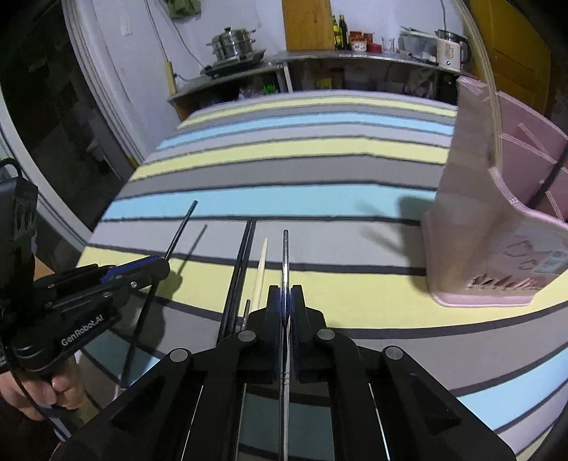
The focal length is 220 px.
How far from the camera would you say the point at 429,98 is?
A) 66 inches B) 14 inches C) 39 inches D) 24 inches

C) 39 inches

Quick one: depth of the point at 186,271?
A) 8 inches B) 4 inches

A) 8 inches

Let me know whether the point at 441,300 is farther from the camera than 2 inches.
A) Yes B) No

A) Yes

